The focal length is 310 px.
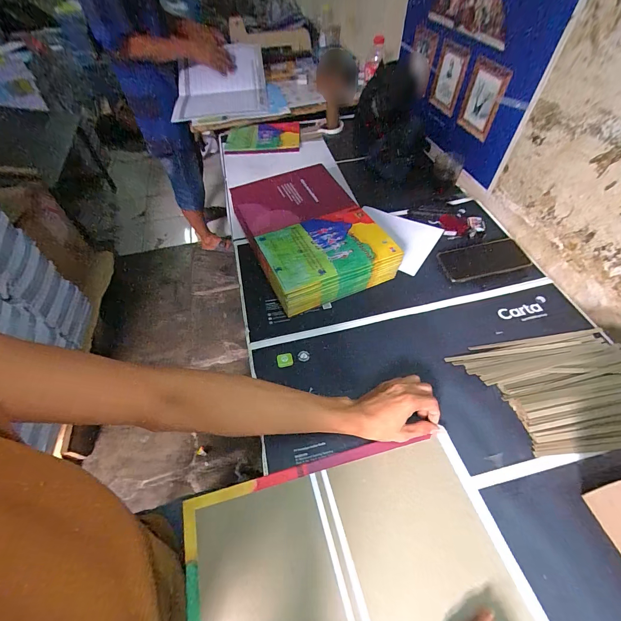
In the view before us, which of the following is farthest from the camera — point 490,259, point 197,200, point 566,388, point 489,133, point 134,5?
point 197,200

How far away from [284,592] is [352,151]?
5.109 feet

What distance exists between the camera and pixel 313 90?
144.2 cm

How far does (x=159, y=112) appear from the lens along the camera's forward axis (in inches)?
50.70

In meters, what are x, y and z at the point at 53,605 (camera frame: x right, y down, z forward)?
(-0.202, 0.231, 0.242)

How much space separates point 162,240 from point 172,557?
2.089 meters

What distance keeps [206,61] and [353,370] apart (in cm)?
158.3

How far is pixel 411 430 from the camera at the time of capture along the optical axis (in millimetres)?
439

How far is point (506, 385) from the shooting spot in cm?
49.3

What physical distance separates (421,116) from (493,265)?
773 millimetres

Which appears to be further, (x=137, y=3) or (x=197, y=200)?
(x=197, y=200)

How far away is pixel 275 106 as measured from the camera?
1.232 metres

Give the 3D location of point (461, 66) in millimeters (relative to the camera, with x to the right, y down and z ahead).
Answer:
(463, -745, 943)

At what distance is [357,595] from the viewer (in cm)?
35.3

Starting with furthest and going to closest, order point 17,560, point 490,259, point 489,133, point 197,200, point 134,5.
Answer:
point 197,200 > point 134,5 > point 489,133 > point 490,259 > point 17,560

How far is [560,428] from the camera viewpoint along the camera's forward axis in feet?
1.473

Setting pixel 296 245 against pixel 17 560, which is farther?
pixel 296 245

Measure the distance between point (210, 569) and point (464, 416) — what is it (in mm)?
401

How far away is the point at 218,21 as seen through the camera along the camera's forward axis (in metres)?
1.166

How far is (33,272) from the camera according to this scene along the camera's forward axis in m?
1.213

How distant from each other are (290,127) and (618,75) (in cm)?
93.5

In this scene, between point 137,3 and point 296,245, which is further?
point 137,3

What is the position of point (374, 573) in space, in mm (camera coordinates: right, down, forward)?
(77, 317, 371)
